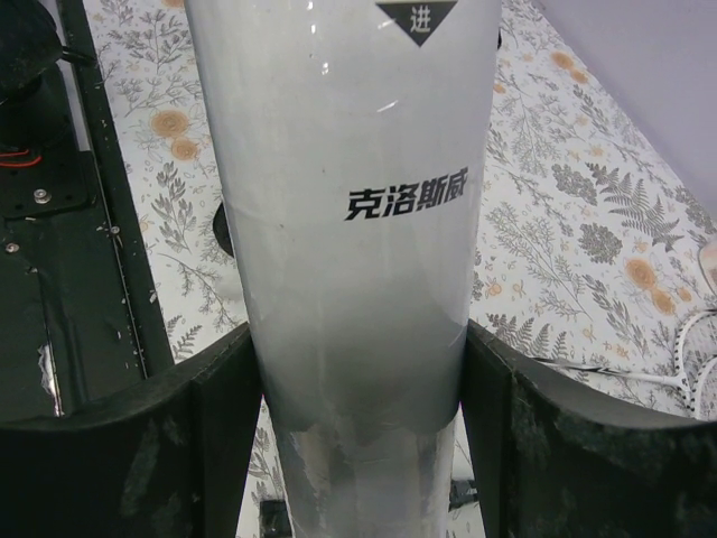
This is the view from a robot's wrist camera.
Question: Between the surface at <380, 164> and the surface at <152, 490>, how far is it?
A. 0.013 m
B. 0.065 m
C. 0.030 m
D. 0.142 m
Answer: B. 0.065 m

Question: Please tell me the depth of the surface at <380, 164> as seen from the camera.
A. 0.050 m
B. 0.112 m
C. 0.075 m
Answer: C. 0.075 m

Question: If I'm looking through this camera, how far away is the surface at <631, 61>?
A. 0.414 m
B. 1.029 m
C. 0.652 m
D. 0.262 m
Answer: C. 0.652 m

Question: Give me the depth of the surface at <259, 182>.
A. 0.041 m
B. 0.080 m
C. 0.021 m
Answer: B. 0.080 m

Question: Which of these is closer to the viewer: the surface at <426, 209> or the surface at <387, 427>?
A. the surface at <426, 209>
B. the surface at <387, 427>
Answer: A. the surface at <426, 209>

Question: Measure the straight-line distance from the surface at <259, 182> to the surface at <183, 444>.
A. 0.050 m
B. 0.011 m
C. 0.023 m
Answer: A. 0.050 m

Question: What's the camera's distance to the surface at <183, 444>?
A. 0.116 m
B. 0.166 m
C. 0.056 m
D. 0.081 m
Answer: D. 0.081 m

